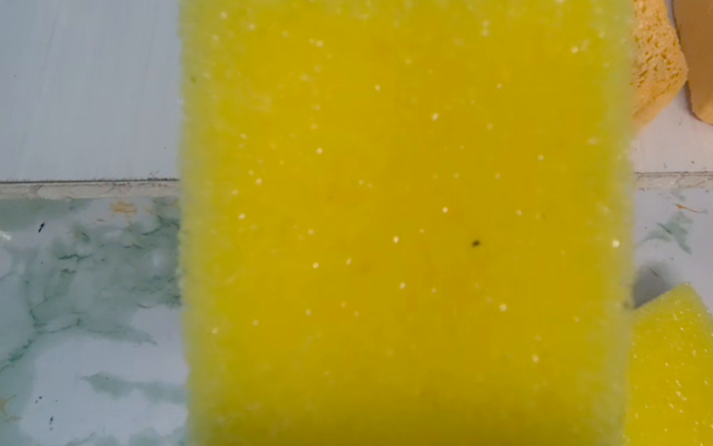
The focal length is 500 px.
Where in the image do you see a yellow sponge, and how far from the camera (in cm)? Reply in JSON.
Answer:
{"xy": [403, 208], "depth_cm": 7.2}

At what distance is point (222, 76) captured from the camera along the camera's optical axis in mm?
73

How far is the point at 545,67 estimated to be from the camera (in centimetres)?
6.9

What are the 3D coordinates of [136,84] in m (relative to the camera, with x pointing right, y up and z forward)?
(-0.090, 0.055, 0.214)

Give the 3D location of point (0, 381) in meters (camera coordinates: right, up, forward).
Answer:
(-0.161, -0.066, 0.250)

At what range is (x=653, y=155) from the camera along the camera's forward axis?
192mm

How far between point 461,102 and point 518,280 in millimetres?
26

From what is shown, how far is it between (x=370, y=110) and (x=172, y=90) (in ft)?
0.540

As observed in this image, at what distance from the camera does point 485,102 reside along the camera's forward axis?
0.070 m

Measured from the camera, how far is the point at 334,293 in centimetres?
7.4

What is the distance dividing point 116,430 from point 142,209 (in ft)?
0.321

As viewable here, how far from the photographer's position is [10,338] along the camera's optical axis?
0.255 metres

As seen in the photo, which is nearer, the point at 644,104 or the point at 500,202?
the point at 500,202

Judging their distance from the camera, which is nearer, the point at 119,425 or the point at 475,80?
the point at 475,80

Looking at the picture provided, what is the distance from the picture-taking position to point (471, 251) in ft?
0.235

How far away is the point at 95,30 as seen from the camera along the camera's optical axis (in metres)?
0.223

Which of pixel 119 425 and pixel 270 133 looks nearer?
pixel 270 133
